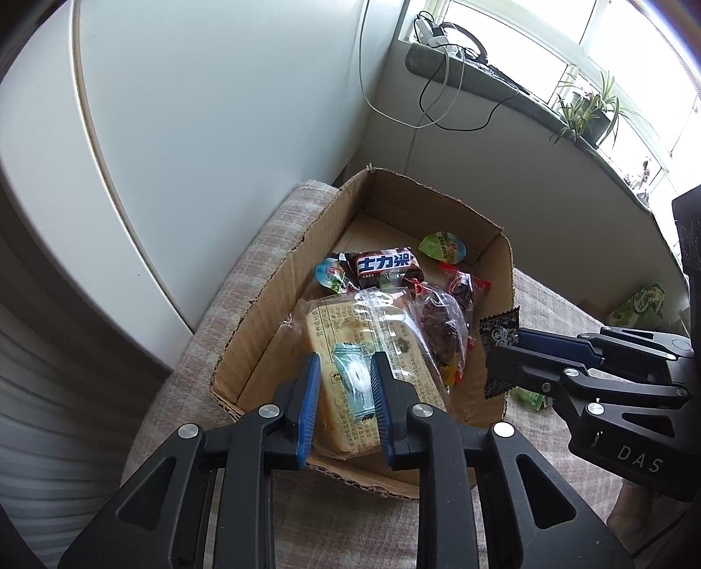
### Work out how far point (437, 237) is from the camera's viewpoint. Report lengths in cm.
27.6 cm.

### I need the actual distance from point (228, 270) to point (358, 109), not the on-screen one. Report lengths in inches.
16.0 in.

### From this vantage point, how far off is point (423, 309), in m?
0.193 m.

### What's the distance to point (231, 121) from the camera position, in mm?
147 mm.

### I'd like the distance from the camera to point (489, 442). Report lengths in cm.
6.2 cm.

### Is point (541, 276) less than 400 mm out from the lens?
No.

